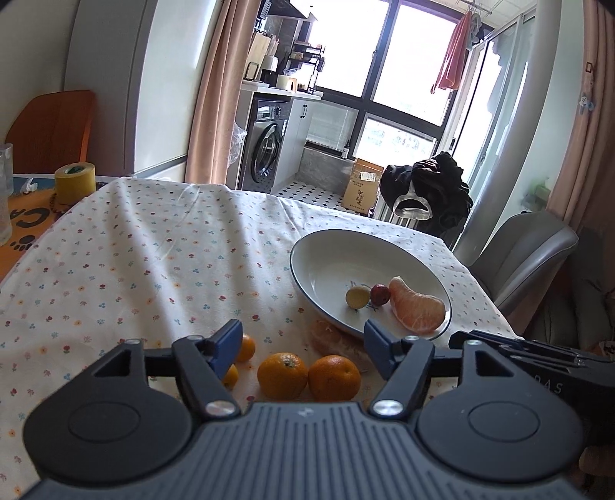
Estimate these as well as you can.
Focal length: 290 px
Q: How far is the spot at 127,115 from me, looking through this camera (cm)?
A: Roughly 72.9 cm.
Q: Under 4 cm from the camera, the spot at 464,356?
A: No.
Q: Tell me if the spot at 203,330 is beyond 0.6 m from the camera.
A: No.
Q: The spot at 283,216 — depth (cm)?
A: Roughly 48.1 cm.
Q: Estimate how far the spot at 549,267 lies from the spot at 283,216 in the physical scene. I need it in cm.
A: Roughly 90.1 cm.
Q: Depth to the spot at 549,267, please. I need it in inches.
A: Roughly 27.7 in.
